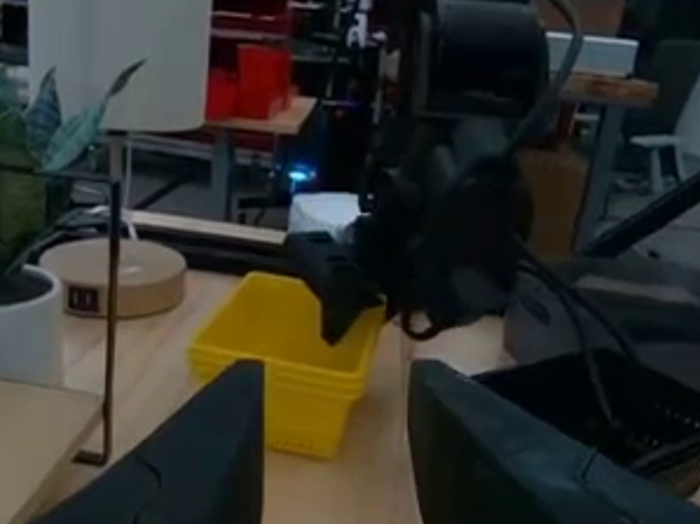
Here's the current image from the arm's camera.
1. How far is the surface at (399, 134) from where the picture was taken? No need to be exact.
The depth is 50 centimetres.
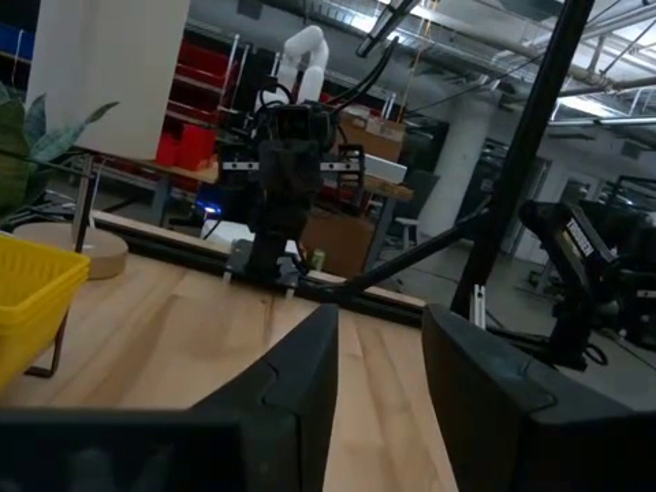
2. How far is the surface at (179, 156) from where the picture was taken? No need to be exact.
The depth is 237 centimetres.
